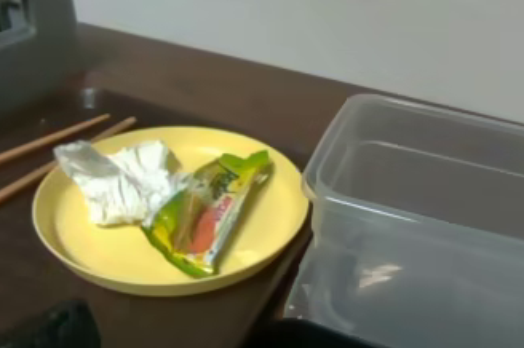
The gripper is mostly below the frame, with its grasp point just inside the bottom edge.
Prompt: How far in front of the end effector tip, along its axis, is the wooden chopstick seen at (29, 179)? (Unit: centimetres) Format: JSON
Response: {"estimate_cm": 26.9}

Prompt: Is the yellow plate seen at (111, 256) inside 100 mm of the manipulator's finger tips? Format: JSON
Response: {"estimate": false}

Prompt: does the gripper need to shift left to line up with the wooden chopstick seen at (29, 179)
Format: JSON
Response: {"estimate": true}

